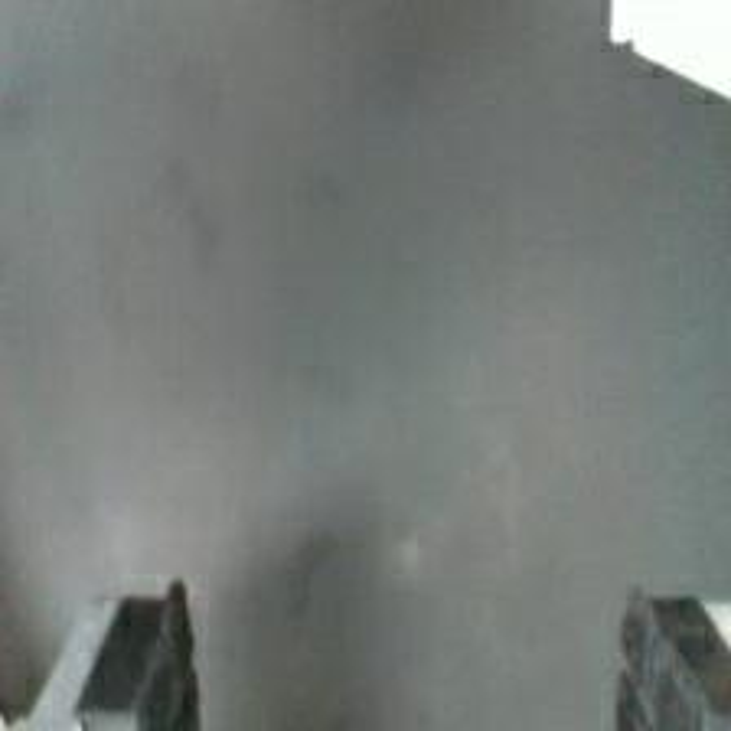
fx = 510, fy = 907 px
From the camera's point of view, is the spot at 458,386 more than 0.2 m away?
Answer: No.
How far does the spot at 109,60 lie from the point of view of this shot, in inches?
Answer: 4.6 in.
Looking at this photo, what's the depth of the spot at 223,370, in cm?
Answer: About 13.9 cm.
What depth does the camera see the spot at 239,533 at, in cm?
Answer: Its depth is about 15.2 cm.
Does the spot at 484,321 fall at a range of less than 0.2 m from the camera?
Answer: Yes.
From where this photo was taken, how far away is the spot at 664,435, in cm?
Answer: 15.7 cm.
